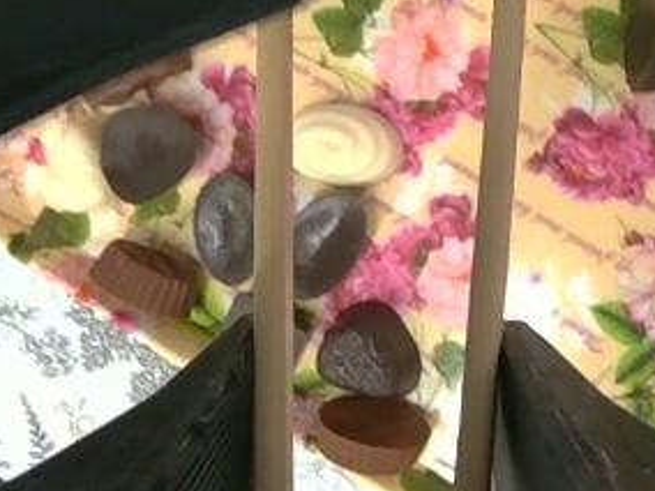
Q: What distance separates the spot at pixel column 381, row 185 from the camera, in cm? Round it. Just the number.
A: 32
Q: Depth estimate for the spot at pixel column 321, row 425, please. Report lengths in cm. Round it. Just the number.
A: 31
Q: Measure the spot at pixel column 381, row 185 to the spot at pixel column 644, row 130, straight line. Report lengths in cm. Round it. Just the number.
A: 8
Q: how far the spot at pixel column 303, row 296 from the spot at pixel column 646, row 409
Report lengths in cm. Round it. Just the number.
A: 11
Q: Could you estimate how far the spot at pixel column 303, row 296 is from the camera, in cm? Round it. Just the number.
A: 31
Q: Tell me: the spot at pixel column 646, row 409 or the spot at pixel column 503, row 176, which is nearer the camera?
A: spot at pixel column 503, row 176
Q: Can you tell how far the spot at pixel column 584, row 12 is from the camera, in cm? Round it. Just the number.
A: 30
